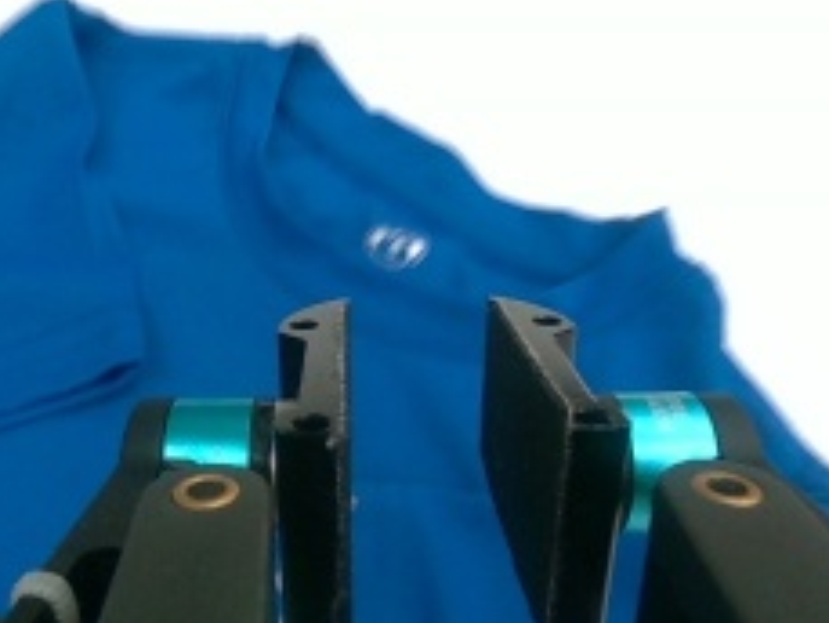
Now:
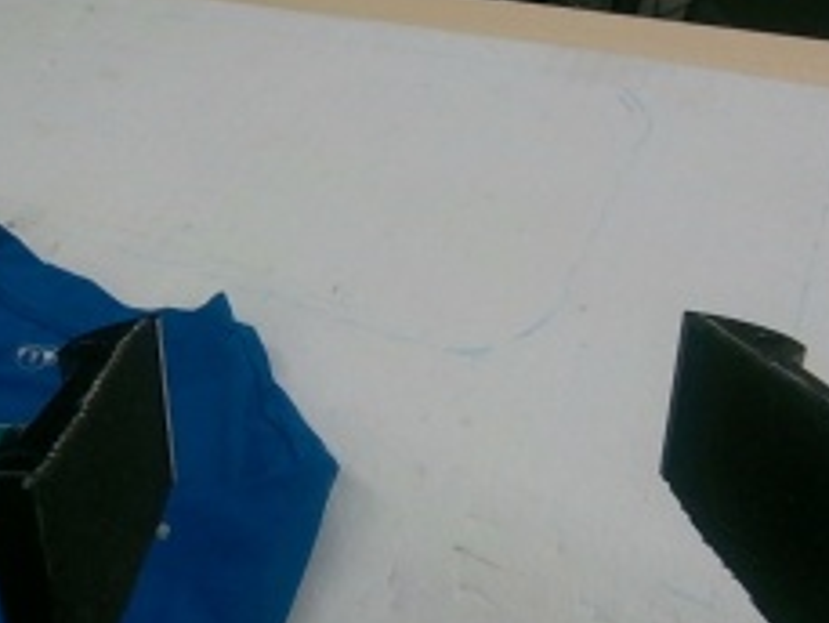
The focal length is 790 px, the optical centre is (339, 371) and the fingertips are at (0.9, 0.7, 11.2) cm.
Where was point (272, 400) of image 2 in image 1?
[735, 375]
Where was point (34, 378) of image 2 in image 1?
[396, 278]
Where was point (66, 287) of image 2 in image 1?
[412, 152]
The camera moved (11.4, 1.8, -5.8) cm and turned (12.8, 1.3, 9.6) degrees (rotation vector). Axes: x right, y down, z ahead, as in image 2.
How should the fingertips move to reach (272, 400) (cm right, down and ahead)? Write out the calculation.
In image 1: (735, 375)
Lens distortion: small
Corrected for the turn = (735, 375) rotated by (-12.8, -1.3, -9.6) degrees = (729, 487)
Parallax in x = 729 - 272 = 457 px
Pixels from centre = 729 - 339 = 390 px
Depth = (focal length · move right - pixels from centre · move ahead) / parallax = (790 · 11.4 - 390 · (-5.8)) / 457 = (9006 - (-2262)) / 457 = 11268 / 457 = 24.7 cm
Right of the camera = (x - centre x) · depth / focal length = (272 - 339) · 24.7 / 790 = -2.1 cm
Down from the camera = (y - centre y) · depth / focal length = (400 - 371) · 24.7 / 790 = 0.9 cm
Offset = (right, down, depth) - fingertips = (-2.1, 0.9, 24.7) - (0.9, 0.7, 11.2) = (-3.0, 0.2, 13.5) cm
If I closed now, would that point be between the fingertips? no
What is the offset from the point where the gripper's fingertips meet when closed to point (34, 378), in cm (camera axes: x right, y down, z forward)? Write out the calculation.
In image 1: (396, 278)
Lens distortion: small
Corrected for the turn = (396, 278) rotated by (-12.8, -1.3, -9.6) degrees = (376, 448)
Parallax in x = 376 - 34 = 342 px
Pixels from centre = 376 - 339 = 37 px
Depth = (focal length · move right - pixels from centre · move ahead) / parallax = (790 · 11.4 - 37 · (-5.8)) / 342 = (9006 - (-214.6)) / 342 = 9220.6 / 342 = 27.0 cm
Right of the camera = (x - centre x) · depth / focal length = (34 - 339) · 27.0 / 790 = -10.4 cm
Down from the camera = (y - centre y) · depth / focal length = (378 - 371) · 27.0 / 790 = 0.2 cm
Offset = (right, down, depth) - fingertips = (-10.4, 0.2, 27.0) - (0.9, 0.7, 11.2) = (-11.3, -0.5, 15.8) cm
If I closed now, would that point be between the fingertips? no
